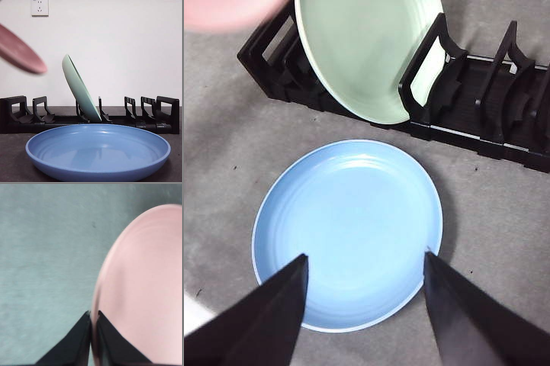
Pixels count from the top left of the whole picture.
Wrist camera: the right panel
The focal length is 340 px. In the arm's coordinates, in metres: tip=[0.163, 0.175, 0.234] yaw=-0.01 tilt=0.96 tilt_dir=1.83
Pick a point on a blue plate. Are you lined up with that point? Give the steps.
Blue plate: pixel (346, 229)
Where the gripper would land if it went straight down: (449, 337)
Gap right in the image ≈ -0.093 m
Gap up in the image ≈ 0.105 m
Image right, in the arm's axes = (cos(yaw), sin(yaw)) = (cos(-0.01), sin(-0.01)) = (1.000, -0.010)
Image up, in the arm's axes = (-sin(yaw), cos(yaw)) = (0.010, 1.000)
Move = gap right × image right + gap up × image up = -0.093 × (1.000, -0.010) + 0.105 × (0.010, 1.000) = (-0.092, 0.106) m
Goal = tip + move = (0.163, 0.175) + (-0.092, 0.106) = (0.071, 0.281) m
Distance to move = √((-0.092)² + 0.106²) = 0.140 m
Lined up (within 0.02 m)? 0.140 ≥ 0.02, so no
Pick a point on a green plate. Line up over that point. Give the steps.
Green plate: pixel (366, 53)
Where the gripper would land if it went straight down: (449, 337)
Gap right in the image ≈ -0.043 m
Gap up in the image ≈ 0.268 m
Image right, in the arm's axes = (cos(yaw), sin(yaw)) = (cos(-0.01), sin(-0.01)) = (1.000, -0.010)
Image up, in the arm's axes = (-sin(yaw), cos(yaw)) = (0.010, 1.000)
Move = gap right × image right + gap up × image up = -0.043 × (1.000, -0.010) + 0.268 × (0.010, 1.000) = (-0.040, 0.268) m
Goal = tip + move = (0.163, 0.175) + (-0.040, 0.268) = (0.123, 0.443) m
Distance to move = √((-0.040)² + 0.268²) = 0.271 m
Lined up to begin with (within 0.02 m)? 0.271 ≥ 0.02, so no
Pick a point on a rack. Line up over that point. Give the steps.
Rack: pixel (510, 100)
Where the gripper would land if it went straight down: (449, 337)
Gap right in the image ≈ 0.092 m
Gap up in the image ≈ 0.222 m
Image right, in the arm's axes = (cos(yaw), sin(yaw)) = (cos(-0.01), sin(-0.01)) = (1.000, -0.010)
Image up, in the arm's axes = (-sin(yaw), cos(yaw)) = (0.010, 1.000)
Move = gap right × image right + gap up × image up = 0.092 × (1.000, -0.010) + 0.222 × (0.010, 1.000) = (0.094, 0.221) m
Goal = tip + move = (0.163, 0.175) + (0.094, 0.221) = (0.257, 0.396) m
Distance to move = √(0.094² + 0.221²) = 0.240 m
Lined up to begin with (within 0.02 m)? 0.240 ≥ 0.02, so no
